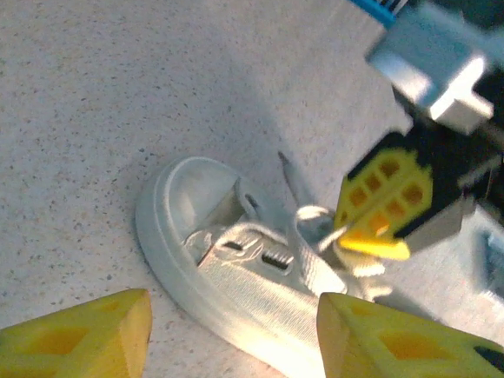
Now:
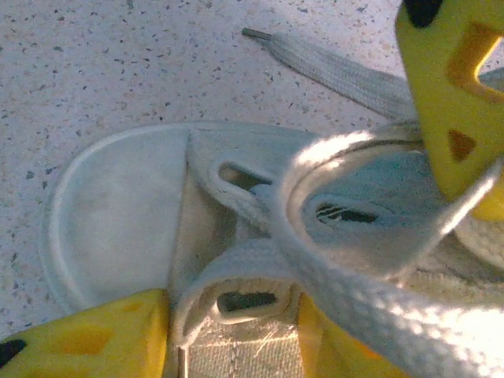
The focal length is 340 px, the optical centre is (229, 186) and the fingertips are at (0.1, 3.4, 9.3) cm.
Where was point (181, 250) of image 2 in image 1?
[217, 212]
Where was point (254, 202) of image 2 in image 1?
[253, 213]
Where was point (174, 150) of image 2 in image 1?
[230, 179]
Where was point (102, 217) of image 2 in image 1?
[195, 181]
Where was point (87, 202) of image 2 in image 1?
[191, 173]
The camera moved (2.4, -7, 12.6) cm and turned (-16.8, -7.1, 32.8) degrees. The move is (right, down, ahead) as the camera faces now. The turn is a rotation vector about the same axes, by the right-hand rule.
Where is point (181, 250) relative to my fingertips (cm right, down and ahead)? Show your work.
Same point in image 1: (217, 212)
Lens distortion: small
Corrected for the turn = (217, 212) rotated by (16.8, 7.1, -32.8) degrees = (245, 107)
Disparity in y = 107 - 250 = -143 px
Pixels from centre = 107 - 186 = -79 px
Depth = (focal length * move down - pixels from centre * move ahead) / disparity = (340 * (-7) - (-79) * 12.6) / (-143) = (-2380 - (-995.4)) / (-143) = -1384.6 / (-143) = 9.7 cm
Right of the camera = (x - centre x) * depth / focal length = (181 - 229) * 9.7 / 340 = -1.4 cm
Down from the camera = (y - centre y) * depth / focal length = (250 - 186) * 9.7 / 340 = 1.8 cm
Offset = (right, down, depth) - fingertips = (-1.4, 1.8, 9.7) - (0.1, 3.4, 9.3) = (-1.5, -1.6, 0.4) cm
Between the fingers? maybe
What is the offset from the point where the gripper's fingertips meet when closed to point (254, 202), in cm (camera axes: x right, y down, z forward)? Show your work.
Same point in image 1: (253, 213)
Lens distortion: small
Corrected for the turn = (253, 213) rotated by (16.8, 7.1, -32.8) degrees = (278, 87)
Disparity in y = 87 - 202 = -115 px
Pixels from centre = 87 - 186 = -99 px
Depth = (focal length * move down - pixels from centre * move ahead) / disparity = (340 * (-7) - (-99) * 12.6) / (-115) = (-2380 - (-1247.4)) / (-115) = -1132.6 / (-115) = 9.8 cm
Right of the camera = (x - centre x) * depth / focal length = (254 - 229) * 9.8 / 340 = 0.7 cm
Down from the camera = (y - centre y) * depth / focal length = (202 - 186) * 9.8 / 340 = 0.5 cm
Offset = (right, down, depth) - fingertips = (0.7, 0.5, 9.8) - (0.1, 3.4, 9.3) = (0.6, -2.9, 0.5) cm
Between the fingers? no
